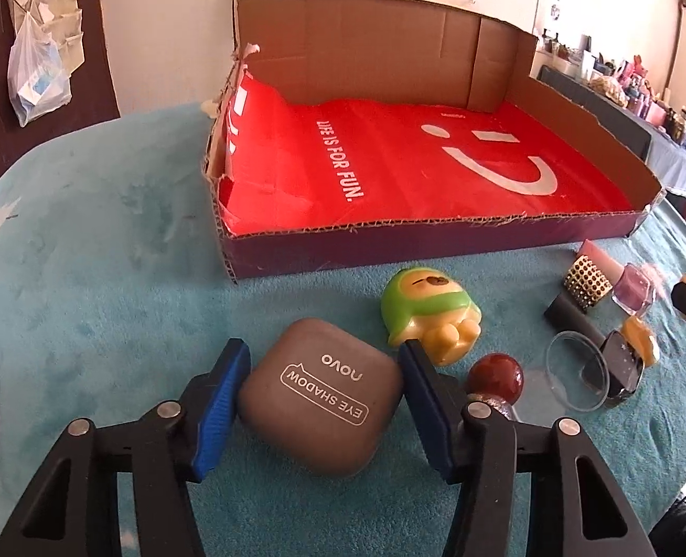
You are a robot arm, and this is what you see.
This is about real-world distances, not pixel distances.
1. Give me the direct distance from point (70, 229) to point (190, 487). Reply in plain English.
Between point (70, 229) and point (190, 487), the distance is 210 mm.
2. How far away from the viewer does point (70, 229) sit? Reply in plain English.
The image puts point (70, 229) at a depth of 181 mm.
3. Distance of point (180, 437) relative to point (197, 13)? Reply in plain English.
The distance of point (197, 13) from point (180, 437) is about 1291 mm.
4. Out of point (525, 199) and point (180, 437), which is closer in? Reply in plain English.
Measured from the camera, the closer of point (525, 199) and point (180, 437) is point (180, 437).
